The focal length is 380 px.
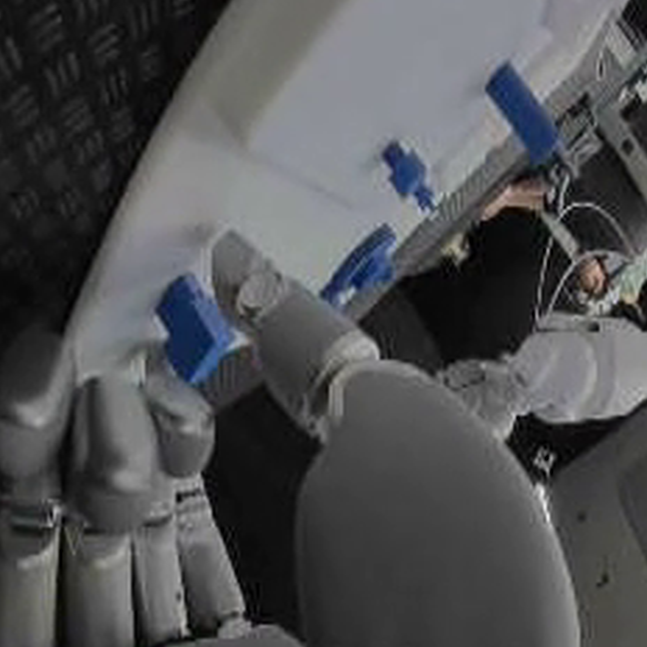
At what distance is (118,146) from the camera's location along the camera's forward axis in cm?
7.5

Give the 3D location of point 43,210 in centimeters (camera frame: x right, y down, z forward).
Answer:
(-6.0, -2.3, 6.7)

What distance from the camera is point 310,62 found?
0.07m

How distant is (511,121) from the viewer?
0.16 metres

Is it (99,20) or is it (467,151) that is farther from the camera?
(467,151)

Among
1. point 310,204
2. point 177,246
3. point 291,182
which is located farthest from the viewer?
point 310,204

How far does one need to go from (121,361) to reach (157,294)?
3.0 cm

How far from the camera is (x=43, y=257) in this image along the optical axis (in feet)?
0.25

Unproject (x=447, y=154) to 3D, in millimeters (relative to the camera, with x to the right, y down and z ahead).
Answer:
(88, -96, 255)

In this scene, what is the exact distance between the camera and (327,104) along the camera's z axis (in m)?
0.09

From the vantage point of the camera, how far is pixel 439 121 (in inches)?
6.12

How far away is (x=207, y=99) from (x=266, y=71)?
14 millimetres

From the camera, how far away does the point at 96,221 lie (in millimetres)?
84

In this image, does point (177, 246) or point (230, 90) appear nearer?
point (230, 90)

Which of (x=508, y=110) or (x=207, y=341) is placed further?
(x=508, y=110)

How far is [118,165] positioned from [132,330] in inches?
2.28

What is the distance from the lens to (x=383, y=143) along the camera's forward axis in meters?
0.13

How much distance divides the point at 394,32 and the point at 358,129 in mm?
30

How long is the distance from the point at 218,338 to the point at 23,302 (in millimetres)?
59

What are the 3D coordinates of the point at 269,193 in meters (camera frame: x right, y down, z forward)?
(-0.018, -0.036, 0.128)

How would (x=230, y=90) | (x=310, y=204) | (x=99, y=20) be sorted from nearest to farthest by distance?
(x=99, y=20)
(x=230, y=90)
(x=310, y=204)

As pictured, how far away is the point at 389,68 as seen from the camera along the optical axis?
0.307ft
